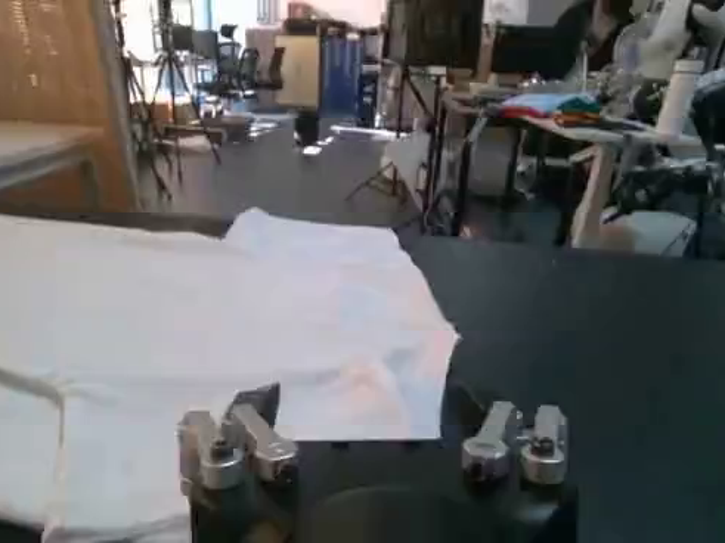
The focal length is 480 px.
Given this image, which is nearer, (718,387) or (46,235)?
(718,387)

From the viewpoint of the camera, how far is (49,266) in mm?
455

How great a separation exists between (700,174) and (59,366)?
154.8cm

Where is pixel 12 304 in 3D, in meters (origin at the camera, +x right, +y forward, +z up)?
(-0.292, 0.385, -0.028)

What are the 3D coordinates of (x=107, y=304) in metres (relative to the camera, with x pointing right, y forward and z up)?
(-0.216, 0.396, -0.028)

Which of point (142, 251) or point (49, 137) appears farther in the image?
point (49, 137)

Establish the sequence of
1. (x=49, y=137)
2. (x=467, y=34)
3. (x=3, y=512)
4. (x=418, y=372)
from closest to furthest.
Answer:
(x=3, y=512)
(x=418, y=372)
(x=49, y=137)
(x=467, y=34)

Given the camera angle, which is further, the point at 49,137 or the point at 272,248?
the point at 49,137

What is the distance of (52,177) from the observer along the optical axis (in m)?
1.047

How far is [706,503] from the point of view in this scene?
0.821ft

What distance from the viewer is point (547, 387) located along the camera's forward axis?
1.090 ft

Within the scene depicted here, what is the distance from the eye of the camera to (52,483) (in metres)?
0.228

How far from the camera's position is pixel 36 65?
1.309 meters

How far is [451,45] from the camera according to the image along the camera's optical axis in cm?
221.7

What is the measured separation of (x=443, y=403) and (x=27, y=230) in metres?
0.513

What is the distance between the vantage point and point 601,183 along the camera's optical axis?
1.538m

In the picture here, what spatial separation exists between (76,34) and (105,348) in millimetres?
1303

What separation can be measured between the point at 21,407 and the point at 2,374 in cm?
4.4

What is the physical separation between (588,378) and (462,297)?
0.132 meters

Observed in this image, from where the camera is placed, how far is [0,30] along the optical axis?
128.5cm

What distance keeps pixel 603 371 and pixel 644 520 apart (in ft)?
0.423

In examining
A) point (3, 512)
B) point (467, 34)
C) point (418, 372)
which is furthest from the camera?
point (467, 34)

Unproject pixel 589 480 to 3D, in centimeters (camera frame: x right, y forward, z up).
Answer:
(12.2, 26.0, -11.2)
